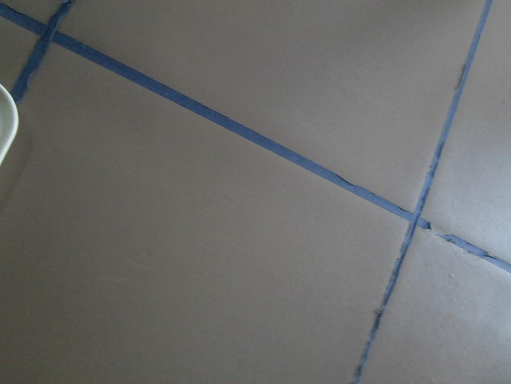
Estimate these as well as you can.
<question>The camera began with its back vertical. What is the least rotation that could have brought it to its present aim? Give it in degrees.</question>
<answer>70</answer>
